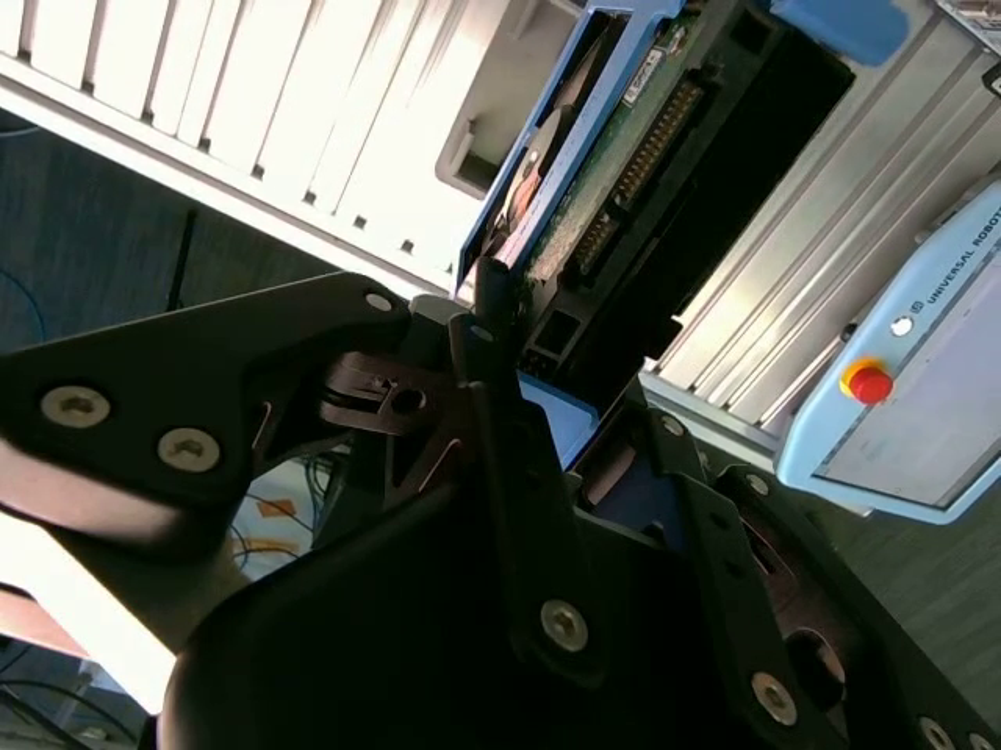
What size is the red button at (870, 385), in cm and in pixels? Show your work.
Actual size ≈ 2.8 cm
Edges: (857, 399), (884, 372)
Size in pixels = sqrt((884 - 857)^2 + (399 - 372)^2) = 38 px
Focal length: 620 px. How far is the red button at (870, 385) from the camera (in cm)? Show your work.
Distance from the camera = focal length * actual size / size in pixels = 620 * 2.8 / 38 = 45.7 cm
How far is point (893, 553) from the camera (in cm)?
190.2
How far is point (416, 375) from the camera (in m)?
0.112
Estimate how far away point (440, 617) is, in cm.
6.9
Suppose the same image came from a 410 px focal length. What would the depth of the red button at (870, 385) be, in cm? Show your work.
Distance from the camera = focal length * actual size / size in pixels = 410 * 2.8 / 38 = 30.2 cm
